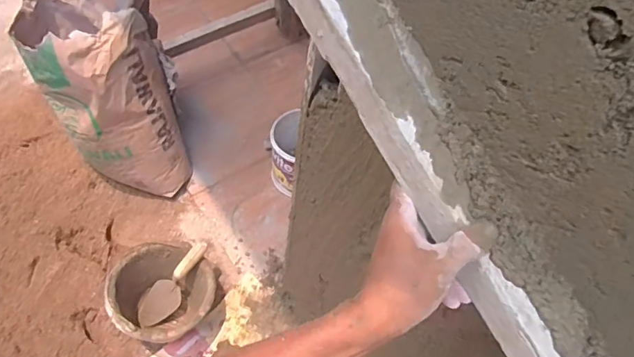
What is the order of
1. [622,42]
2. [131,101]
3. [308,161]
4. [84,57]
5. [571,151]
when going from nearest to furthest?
[622,42]
[571,151]
[308,161]
[84,57]
[131,101]

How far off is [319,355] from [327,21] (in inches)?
9.95

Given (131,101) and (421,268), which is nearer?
(421,268)

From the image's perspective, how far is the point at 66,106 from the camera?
1116mm

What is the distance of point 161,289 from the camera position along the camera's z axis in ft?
3.958

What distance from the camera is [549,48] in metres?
0.379

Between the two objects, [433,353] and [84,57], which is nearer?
[84,57]

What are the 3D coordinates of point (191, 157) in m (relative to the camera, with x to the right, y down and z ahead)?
(-0.372, -0.062, 1.412)

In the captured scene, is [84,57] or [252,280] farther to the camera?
[252,280]

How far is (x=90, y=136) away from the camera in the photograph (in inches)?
45.63

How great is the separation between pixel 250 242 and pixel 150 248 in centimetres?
26.5

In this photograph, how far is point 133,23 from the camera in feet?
3.452

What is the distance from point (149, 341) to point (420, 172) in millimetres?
861

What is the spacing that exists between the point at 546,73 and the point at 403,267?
18.3cm

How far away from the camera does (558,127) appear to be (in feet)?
1.343

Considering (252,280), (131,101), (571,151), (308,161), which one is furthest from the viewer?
(252,280)

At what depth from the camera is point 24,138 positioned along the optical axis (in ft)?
4.358

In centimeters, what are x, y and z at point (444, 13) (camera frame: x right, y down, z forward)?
(10.7, -14.0, 42.7)

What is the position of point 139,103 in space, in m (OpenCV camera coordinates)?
(-0.429, -0.182, 1.143)

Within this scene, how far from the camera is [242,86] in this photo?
5.030ft

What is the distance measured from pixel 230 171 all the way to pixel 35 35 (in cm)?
60.3

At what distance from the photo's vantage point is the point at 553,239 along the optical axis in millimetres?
468

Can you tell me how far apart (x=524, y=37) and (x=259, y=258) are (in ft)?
3.244
